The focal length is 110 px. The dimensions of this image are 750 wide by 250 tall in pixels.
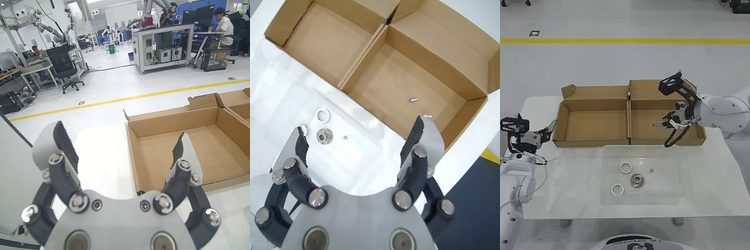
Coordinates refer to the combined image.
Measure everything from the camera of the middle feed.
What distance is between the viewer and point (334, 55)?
352 millimetres

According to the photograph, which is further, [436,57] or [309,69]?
[309,69]

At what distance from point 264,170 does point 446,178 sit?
1.63 meters

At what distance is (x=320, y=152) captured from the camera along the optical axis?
380 mm

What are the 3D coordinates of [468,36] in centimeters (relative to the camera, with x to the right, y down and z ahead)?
(31.6, -29.7, 37.3)

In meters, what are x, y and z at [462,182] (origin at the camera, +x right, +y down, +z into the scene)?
(0.543, 0.360, 0.740)

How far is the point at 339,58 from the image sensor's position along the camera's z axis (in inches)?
13.84

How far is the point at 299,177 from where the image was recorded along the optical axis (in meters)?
0.07

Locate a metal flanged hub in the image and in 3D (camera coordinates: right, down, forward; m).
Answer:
[324,135], at (-0.165, 0.037, 0.350)

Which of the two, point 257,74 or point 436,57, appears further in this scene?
point 257,74

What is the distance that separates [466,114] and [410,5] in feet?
1.13

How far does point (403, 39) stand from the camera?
300mm

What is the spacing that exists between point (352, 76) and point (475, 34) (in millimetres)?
441

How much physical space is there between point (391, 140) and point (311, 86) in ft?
1.06

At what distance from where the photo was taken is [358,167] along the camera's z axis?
38.1 cm

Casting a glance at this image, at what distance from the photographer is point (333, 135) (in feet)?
1.23

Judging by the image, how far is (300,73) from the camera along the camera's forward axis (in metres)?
0.36

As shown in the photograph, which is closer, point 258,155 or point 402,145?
point 402,145
